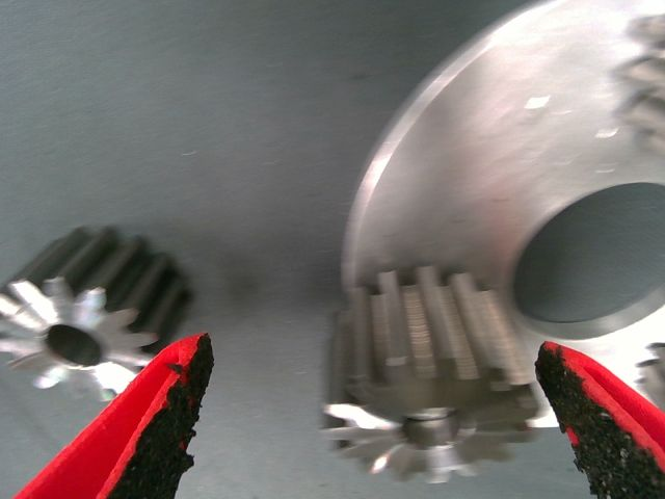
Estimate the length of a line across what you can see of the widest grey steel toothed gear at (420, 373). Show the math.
Actual size ≈ 4.3 cm
Opposite edges: (331, 361), (531, 388)
Apparent size = √((531 − 331)² + (388 − 361)²) = 202 px
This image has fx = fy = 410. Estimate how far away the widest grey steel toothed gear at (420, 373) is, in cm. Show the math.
Distance = focal length × actual size / apparent size = 410 × 4.3 / 202 = 8.7 cm
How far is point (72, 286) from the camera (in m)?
0.09
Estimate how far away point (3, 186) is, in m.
0.10
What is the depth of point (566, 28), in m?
0.07
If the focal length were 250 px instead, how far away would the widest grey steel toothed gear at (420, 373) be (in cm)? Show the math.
Distance = focal length × actual size / apparent size = 250 × 4.3 / 202 = 5.3 cm
